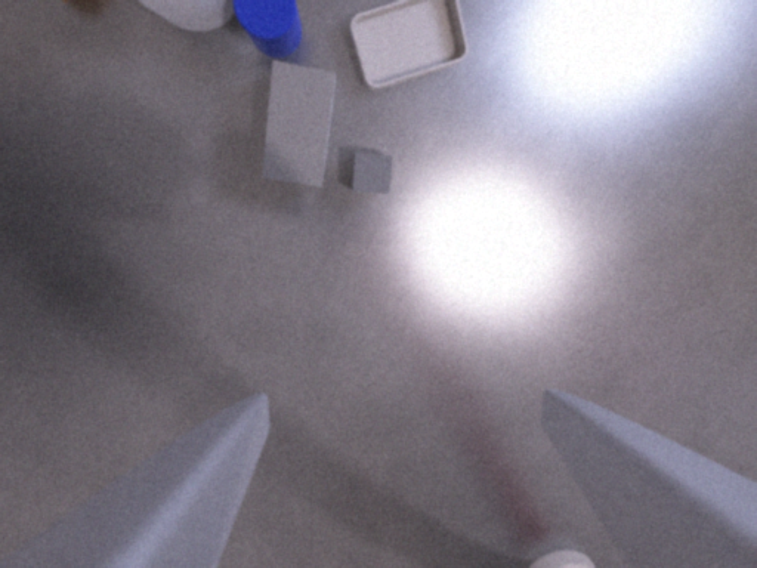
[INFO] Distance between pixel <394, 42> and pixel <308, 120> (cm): 9.4
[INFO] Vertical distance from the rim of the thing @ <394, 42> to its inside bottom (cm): 1.4
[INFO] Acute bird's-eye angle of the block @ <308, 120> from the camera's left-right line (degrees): 80
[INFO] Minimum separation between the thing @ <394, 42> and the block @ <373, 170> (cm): 4.8
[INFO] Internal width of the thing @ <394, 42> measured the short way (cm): 4.6
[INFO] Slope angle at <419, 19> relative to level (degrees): 0
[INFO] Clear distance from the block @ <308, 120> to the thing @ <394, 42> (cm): 2.1
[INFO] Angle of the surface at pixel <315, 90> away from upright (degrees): 90
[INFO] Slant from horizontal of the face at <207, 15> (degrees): 87
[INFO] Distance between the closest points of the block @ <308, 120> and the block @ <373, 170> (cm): 2.1
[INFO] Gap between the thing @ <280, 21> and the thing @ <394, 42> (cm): 3.5
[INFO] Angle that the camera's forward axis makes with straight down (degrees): 17
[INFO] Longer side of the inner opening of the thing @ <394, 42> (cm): 7.6
